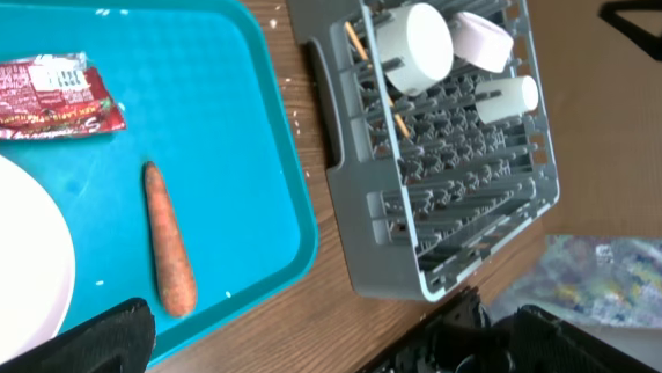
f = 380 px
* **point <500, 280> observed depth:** 29.3 inches
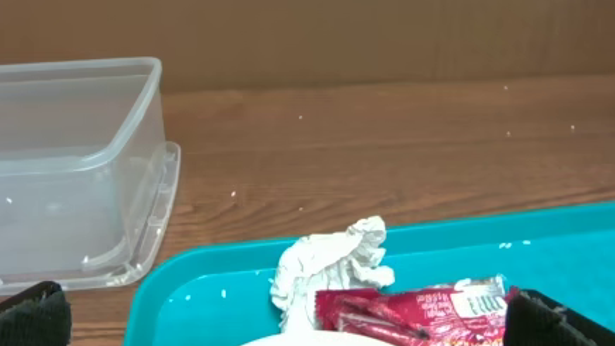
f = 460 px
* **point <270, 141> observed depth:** 19.4 inches
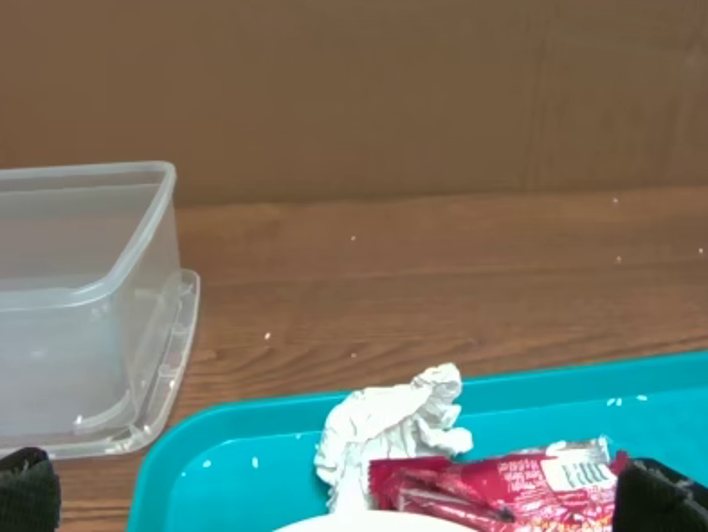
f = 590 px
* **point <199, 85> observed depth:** 22.0 inches
